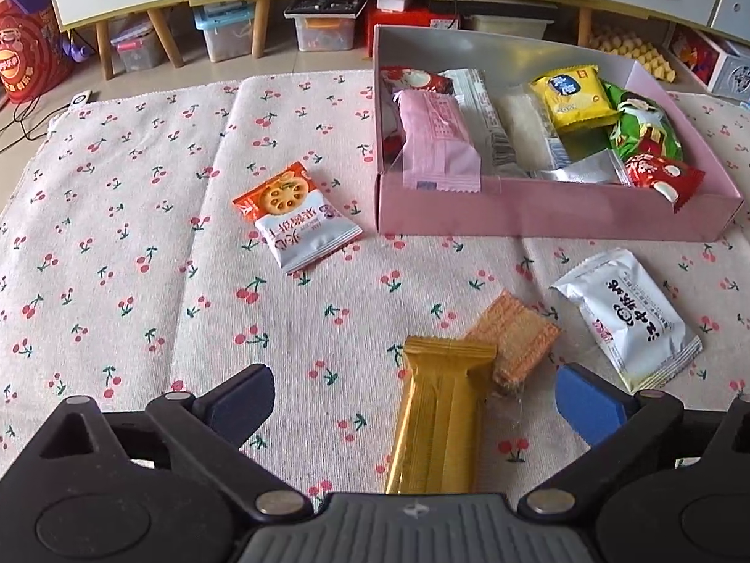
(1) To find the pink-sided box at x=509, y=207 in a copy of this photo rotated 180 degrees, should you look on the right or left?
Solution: Left
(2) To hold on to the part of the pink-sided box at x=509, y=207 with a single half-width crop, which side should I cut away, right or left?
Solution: Left
